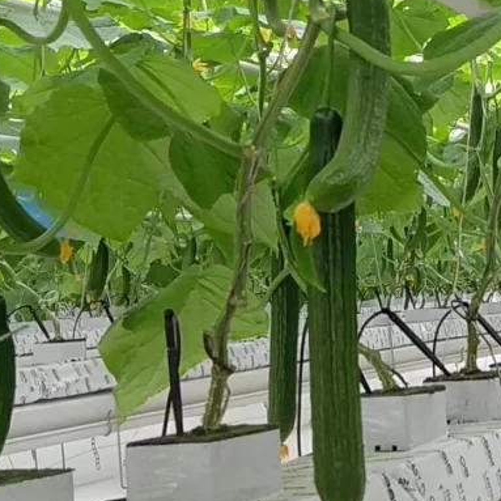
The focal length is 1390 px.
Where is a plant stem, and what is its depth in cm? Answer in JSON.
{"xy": [243, 226], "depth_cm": 135.2}
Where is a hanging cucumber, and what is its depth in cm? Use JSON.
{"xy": [335, 344], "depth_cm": 113.3}
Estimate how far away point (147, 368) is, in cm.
181.5
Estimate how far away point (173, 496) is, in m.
1.69
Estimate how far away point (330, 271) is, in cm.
114.0
